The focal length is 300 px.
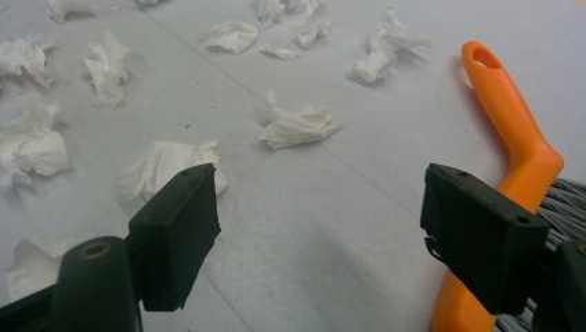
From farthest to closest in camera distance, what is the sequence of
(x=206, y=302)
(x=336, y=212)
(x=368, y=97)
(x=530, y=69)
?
1. (x=530, y=69)
2. (x=368, y=97)
3. (x=336, y=212)
4. (x=206, y=302)

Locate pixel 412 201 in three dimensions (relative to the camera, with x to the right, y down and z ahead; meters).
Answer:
(0.063, 0.019, 0.158)

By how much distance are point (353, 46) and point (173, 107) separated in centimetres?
14.1

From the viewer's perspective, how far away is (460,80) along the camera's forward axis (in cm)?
21.4

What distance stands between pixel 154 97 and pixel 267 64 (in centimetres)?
8.1

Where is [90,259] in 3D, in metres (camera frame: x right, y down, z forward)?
(-0.041, 0.019, 0.061)

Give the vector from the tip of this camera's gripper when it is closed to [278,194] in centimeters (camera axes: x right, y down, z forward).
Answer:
(-1.6, 0.8, 4.5)

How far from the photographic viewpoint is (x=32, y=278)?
130 millimetres

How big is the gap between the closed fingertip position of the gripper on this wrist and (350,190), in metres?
0.053

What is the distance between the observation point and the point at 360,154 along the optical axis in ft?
0.571

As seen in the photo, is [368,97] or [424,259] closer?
[424,259]

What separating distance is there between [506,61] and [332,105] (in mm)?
148

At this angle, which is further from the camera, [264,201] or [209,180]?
[264,201]

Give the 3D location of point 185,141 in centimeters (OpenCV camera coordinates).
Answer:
(-6.3, -1.4, 17.6)

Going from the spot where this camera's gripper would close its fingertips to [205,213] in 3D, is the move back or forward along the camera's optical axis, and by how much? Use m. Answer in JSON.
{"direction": "back", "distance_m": 0.026}

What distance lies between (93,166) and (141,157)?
0.025 metres

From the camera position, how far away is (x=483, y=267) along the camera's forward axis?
0.071 m

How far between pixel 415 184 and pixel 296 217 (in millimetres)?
68

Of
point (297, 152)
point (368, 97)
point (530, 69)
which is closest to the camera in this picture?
point (297, 152)

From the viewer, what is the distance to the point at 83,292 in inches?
2.07

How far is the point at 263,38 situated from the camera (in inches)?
9.27

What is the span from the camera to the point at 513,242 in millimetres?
64

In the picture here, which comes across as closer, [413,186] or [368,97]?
[413,186]

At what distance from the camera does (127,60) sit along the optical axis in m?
0.215

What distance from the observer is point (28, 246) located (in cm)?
13.8

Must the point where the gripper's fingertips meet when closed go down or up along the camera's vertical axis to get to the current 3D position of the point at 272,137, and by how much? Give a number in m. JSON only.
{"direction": "up", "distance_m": 0.023}

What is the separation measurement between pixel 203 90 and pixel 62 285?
16.5 centimetres
